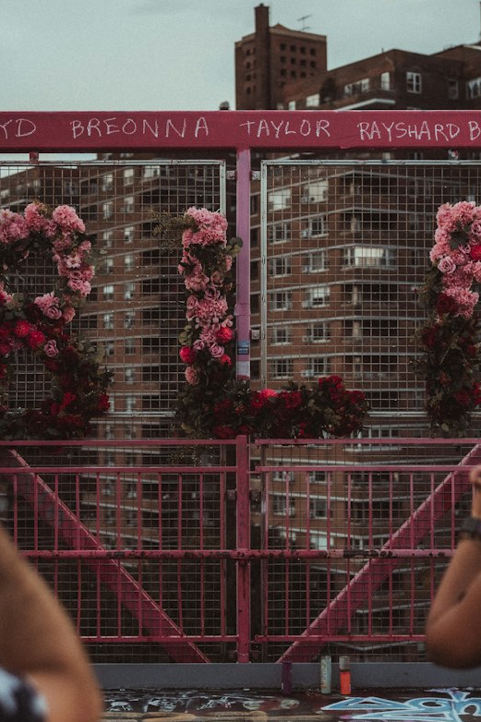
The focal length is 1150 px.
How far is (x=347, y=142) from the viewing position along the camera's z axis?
1044 cm

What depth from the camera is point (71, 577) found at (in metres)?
9.77

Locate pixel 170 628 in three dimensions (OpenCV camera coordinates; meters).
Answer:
(-0.58, 2.21, 9.60)

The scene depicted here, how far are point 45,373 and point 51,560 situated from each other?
184cm

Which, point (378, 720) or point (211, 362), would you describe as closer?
point (378, 720)

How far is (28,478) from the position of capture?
9.86 m

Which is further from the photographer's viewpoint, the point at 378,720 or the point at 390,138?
the point at 390,138

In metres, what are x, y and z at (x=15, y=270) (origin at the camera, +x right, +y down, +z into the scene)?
(-1.96, -0.78, 10.05)

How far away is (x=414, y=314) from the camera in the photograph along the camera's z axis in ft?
35.0

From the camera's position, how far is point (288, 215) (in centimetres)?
1108

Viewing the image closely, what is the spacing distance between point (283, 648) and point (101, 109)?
16.9 feet

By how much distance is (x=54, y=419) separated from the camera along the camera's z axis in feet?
31.7

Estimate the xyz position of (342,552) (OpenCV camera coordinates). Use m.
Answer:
(0.84, 1.56, 9.41)

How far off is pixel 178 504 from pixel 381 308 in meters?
2.81

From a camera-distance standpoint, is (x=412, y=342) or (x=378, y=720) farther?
(x=412, y=342)

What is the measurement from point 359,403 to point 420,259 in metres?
2.23

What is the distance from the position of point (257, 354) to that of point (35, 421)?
2.43m

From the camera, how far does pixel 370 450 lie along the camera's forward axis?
10091 millimetres

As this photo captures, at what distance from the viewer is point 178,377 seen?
10.6m

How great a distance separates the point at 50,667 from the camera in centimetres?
166

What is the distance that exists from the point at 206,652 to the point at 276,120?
4.79 metres
